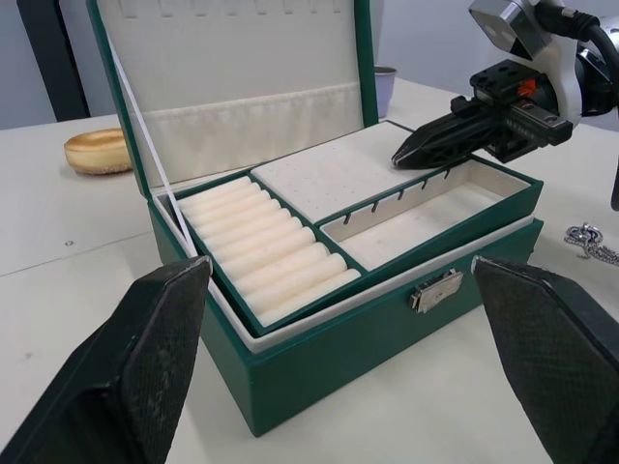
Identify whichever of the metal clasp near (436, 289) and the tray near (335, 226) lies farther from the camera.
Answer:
The tray
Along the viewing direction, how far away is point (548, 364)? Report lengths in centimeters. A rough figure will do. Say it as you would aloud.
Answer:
Seven centimetres
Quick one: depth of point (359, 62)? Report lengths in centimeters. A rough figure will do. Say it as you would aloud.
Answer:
Thirty-six centimetres
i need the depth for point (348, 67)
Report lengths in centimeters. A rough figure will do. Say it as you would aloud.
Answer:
Thirty-eight centimetres
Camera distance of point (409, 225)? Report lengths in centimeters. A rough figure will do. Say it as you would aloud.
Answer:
Twenty-five centimetres
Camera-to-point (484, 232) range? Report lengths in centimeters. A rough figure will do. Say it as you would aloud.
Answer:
Twenty-three centimetres
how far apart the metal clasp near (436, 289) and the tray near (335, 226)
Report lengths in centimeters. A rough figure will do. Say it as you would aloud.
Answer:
Seven centimetres
